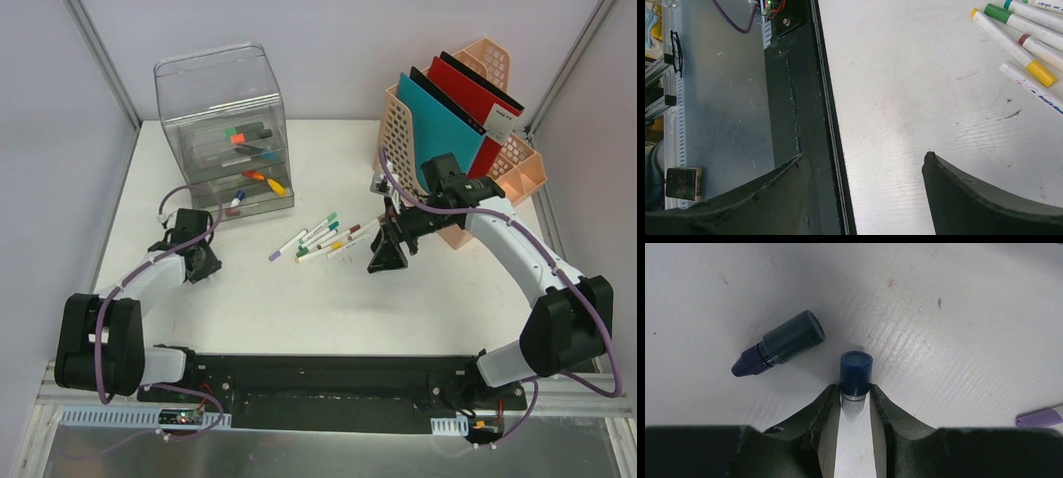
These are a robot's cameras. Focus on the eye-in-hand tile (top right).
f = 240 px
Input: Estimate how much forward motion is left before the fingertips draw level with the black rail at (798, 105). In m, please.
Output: About 0.228 m along the axis.
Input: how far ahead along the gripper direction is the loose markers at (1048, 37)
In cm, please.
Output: About 15.0 cm along the axis.
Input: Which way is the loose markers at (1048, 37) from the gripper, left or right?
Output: Pretty sure it's right.
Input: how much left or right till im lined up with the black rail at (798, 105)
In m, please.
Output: 0.124 m to the left, more or less.
